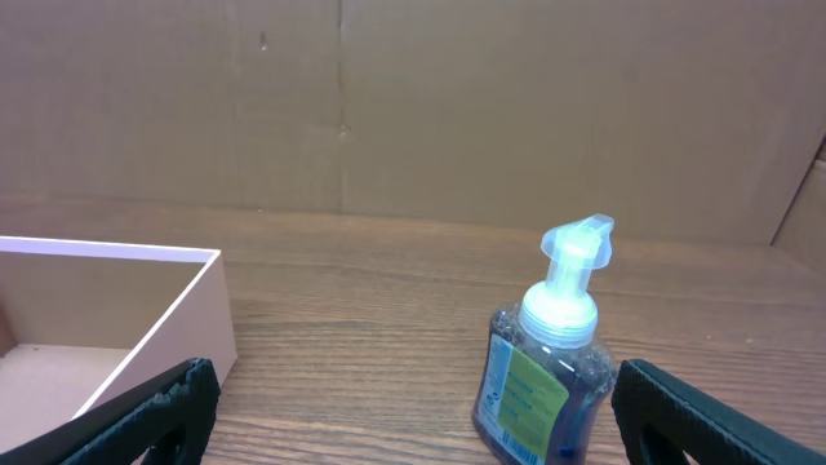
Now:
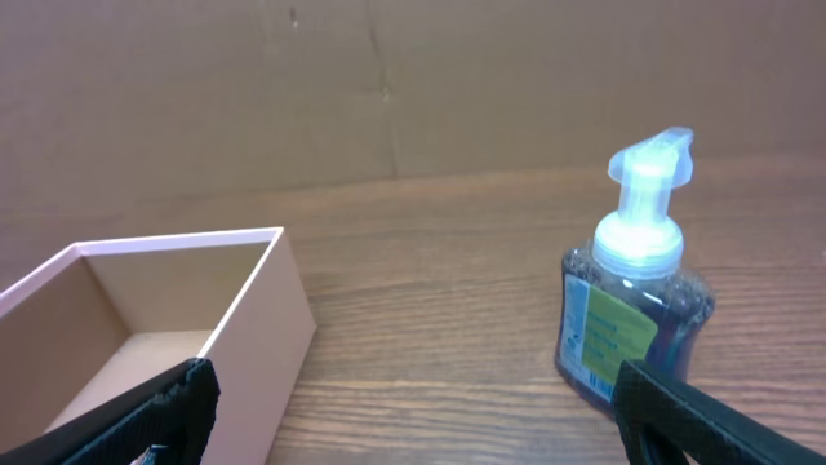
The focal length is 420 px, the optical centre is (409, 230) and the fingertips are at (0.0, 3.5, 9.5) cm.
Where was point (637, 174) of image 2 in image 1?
[565, 251]
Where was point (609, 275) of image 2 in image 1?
[531, 340]
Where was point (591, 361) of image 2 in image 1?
[506, 419]
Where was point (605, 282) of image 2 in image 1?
[527, 346]
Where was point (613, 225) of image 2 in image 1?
[540, 294]
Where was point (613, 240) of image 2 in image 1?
[538, 308]
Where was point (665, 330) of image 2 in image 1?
[574, 396]
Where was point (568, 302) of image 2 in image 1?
[491, 361]
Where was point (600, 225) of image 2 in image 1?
[528, 292]
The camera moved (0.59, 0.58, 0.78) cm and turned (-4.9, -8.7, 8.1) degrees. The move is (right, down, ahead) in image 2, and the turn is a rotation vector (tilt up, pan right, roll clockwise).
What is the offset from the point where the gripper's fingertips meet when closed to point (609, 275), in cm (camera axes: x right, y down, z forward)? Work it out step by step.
Same point in image 1: (531, 340)
Lens distortion: small
With the camera's turn undone = (531, 340) rotated by (4.9, 8.7, -8.1) degrees = (614, 284)
Disparity in y = 284 - 275 = 9 px, too small to triangulate
Depth ≈ 21.8 cm
Right of the camera = (x - centre x) × depth / focal length = (609 - 409) × 21.8 / 420 = 10.4 cm
Down from the camera = (y - centre y) × depth / focal length = (275 - 230) × 21.8 / 420 = 2.3 cm
From the fingertips = (right, down, depth) - fingertips = (10.4, 2.3, 21.8) - (0.0, 3.5, 9.5) = (10.4, -1.2, 12.3) cm
Between the fingers? no
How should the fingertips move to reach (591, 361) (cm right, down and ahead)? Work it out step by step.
Same point in image 1: (506, 419)
Lens distortion: small
With the camera's turn undone = (506, 419) rotated by (4.9, 8.7, -8.1) degrees = (596, 366)
Disparity in x = 596 - 591 = 5 px, too small to triangulate
Depth ≈ 25.4 cm
Right of the camera = (x - centre x) × depth / focal length = (591 - 409) × 25.4 / 420 = 11.0 cm
Down from the camera = (y - centre y) × depth / focal length = (361 - 230) × 25.4 / 420 = 7.9 cm
From the fingertips = (right, down, depth) - fingertips = (11.0, 7.9, 25.4) - (0.0, 3.5, 9.5) = (11.0, 4.4, 15.9) cm
Between the fingers? no
